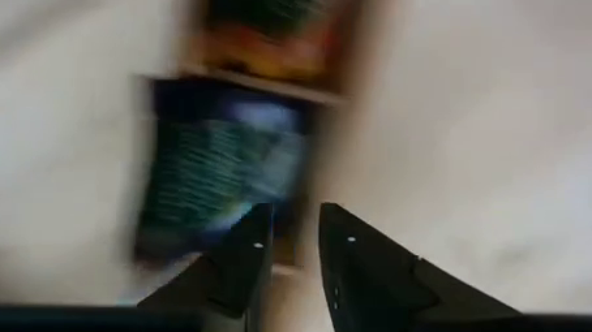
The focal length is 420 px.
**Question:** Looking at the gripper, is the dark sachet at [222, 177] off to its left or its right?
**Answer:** Left

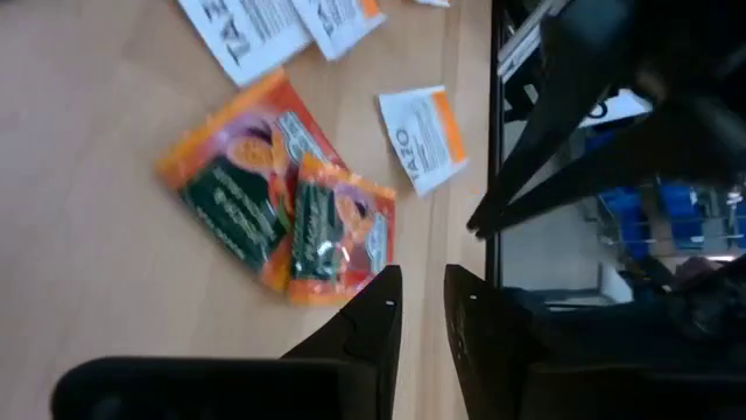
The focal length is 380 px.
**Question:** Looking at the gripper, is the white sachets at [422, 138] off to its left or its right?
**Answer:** Right

